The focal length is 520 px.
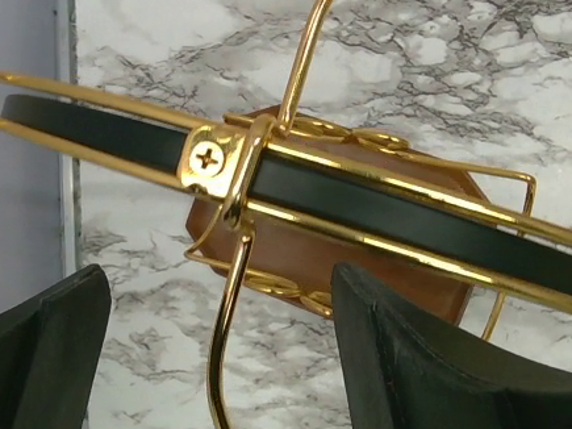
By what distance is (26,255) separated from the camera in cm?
41.5

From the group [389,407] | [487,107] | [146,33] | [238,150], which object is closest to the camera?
[389,407]

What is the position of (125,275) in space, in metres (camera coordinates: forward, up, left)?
(0.422, -0.051, 0.134)

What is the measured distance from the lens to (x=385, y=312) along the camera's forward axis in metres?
0.104

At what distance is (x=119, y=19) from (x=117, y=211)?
16.4 centimetres

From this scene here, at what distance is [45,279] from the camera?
17.19 inches

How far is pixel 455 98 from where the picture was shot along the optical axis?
39.1cm

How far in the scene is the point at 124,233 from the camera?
0.422 metres

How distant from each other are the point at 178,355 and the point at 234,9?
0.934 ft

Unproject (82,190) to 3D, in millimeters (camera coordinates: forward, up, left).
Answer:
(428, 21, 174)

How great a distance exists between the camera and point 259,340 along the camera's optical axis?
0.406m

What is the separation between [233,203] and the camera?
12.2 centimetres

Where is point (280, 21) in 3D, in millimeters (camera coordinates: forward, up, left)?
(410, 153, 5)

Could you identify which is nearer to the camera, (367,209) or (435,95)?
(367,209)

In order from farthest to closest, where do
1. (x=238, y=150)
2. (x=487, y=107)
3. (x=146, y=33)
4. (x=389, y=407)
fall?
(x=146, y=33) → (x=487, y=107) → (x=238, y=150) → (x=389, y=407)

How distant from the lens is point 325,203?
12.3 centimetres

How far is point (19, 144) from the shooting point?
410 millimetres

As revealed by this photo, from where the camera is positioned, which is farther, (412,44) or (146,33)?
(146,33)

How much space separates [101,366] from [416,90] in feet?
1.105

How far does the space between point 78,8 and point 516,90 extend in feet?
1.185

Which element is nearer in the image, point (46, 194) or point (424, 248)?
point (424, 248)

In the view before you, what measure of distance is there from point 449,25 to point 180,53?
210 mm

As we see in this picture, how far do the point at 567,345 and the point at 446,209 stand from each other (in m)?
0.314
